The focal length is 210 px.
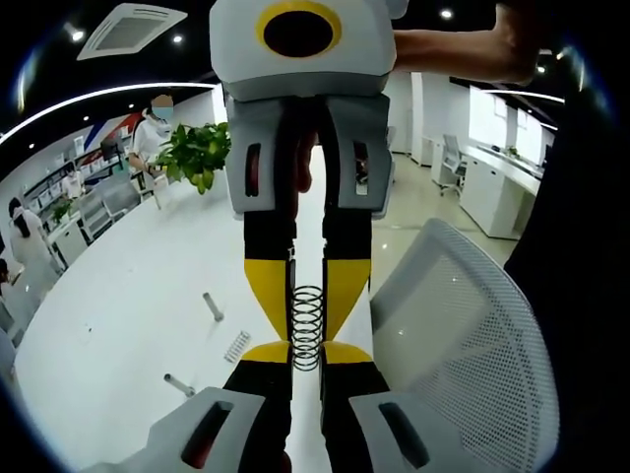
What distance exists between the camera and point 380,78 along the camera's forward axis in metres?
0.066

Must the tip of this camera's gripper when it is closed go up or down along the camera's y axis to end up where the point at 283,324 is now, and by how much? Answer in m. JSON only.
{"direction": "up", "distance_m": 0.019}

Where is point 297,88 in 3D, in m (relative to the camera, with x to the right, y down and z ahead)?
(-0.006, -0.074, 0.078)

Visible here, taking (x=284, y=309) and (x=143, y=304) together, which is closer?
(x=284, y=309)

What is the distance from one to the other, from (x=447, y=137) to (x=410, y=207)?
136.0cm

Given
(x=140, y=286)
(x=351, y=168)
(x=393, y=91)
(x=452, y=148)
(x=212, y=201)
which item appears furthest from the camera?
(x=393, y=91)

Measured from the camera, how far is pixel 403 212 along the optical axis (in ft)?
7.288

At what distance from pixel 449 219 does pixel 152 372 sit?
2671 mm

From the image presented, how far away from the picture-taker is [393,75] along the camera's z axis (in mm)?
3522

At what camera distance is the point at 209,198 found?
0.758m

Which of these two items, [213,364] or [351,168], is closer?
[351,168]

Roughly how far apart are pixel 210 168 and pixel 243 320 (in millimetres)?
578

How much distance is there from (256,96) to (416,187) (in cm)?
338.5

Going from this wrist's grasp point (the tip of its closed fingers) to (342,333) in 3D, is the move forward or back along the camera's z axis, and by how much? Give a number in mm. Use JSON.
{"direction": "forward", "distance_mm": 161}

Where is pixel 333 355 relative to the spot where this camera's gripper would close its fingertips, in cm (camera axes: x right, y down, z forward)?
(0.7, -0.8, -2.9)

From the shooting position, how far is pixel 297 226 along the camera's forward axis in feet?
1.752

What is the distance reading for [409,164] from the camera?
13.646 feet

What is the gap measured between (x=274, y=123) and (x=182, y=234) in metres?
0.599

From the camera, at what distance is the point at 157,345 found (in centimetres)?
25.1

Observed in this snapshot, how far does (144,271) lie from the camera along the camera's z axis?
413mm

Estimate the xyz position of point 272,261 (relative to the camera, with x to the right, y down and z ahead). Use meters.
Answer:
(-0.017, 0.007, 0.094)

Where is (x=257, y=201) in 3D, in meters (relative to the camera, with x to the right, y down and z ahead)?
(-0.024, -0.020, 0.093)

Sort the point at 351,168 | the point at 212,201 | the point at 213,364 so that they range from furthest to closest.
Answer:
the point at 212,201
the point at 213,364
the point at 351,168

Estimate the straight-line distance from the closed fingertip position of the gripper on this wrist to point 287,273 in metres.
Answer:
0.052

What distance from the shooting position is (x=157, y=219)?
68.6 centimetres

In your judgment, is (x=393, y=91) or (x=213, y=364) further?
(x=393, y=91)

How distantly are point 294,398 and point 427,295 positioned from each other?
212 millimetres
